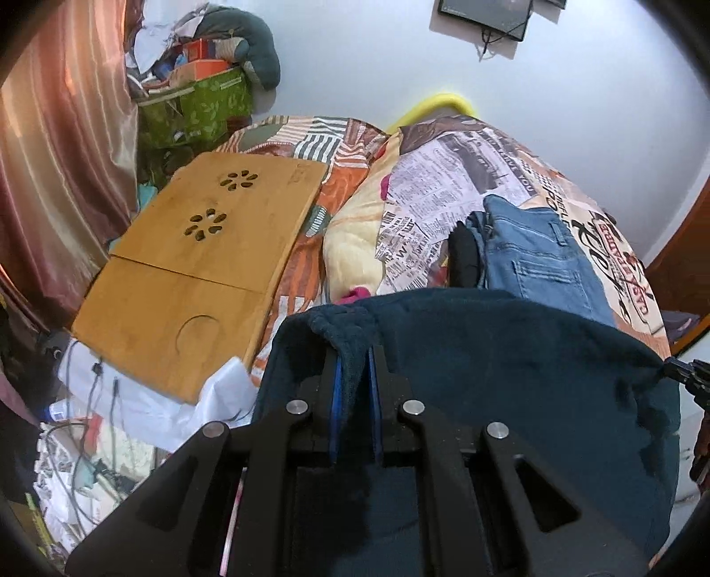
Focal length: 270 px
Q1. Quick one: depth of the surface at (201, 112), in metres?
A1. 0.840 m.

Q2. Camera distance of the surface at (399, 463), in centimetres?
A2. Around 6.4 cm.

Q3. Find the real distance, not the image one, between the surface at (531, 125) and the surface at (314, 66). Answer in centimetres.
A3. approx 114.9 cm

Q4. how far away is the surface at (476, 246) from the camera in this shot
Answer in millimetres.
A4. Around 369 mm.

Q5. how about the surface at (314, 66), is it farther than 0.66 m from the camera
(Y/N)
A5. Y

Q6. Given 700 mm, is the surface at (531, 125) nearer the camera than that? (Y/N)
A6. N

